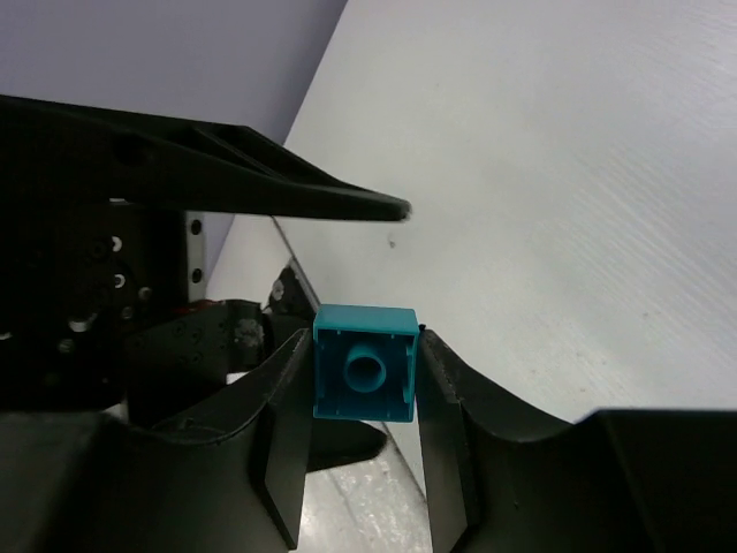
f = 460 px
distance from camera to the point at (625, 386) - 0.300 m
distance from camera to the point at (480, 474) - 0.060 m
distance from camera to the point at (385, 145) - 0.497 m
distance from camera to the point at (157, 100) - 0.591 m
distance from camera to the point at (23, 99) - 0.108 m
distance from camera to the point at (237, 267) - 0.765 m
